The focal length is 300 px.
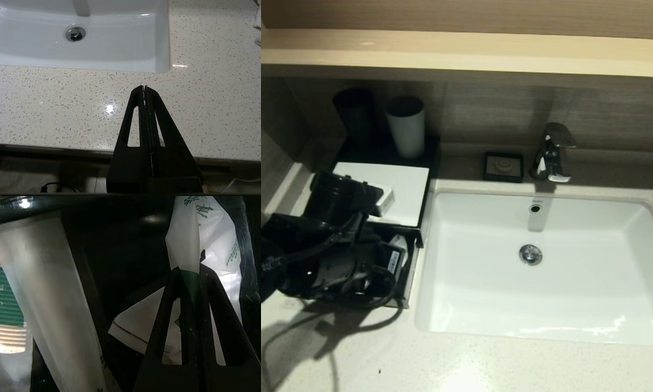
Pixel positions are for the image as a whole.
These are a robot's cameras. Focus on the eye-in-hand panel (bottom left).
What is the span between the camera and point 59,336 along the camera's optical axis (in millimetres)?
143

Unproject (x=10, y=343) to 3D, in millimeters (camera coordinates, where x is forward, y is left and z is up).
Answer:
(158, 59, -24)

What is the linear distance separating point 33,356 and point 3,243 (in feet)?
0.20

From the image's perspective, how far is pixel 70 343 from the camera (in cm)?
14.4

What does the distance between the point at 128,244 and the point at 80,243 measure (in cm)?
2.4

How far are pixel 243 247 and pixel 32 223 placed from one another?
98 mm

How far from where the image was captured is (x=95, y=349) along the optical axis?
0.15m

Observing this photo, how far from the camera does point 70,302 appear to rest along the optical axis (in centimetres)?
14.3

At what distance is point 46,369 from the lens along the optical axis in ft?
0.54

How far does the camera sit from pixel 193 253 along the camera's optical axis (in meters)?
0.12

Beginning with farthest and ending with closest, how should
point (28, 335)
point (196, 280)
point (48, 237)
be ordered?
1. point (28, 335)
2. point (48, 237)
3. point (196, 280)

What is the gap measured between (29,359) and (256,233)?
130 millimetres

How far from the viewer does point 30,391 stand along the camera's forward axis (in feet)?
0.54

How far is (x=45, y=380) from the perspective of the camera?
0.540 ft

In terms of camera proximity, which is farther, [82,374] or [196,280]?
[82,374]

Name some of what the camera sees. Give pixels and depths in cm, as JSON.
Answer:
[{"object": "crumpled packet", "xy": [203, 234], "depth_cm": 11.7}]

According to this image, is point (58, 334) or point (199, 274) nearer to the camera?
point (199, 274)

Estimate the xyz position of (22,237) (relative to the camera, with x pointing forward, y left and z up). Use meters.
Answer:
(0.135, 0.046, 0.024)
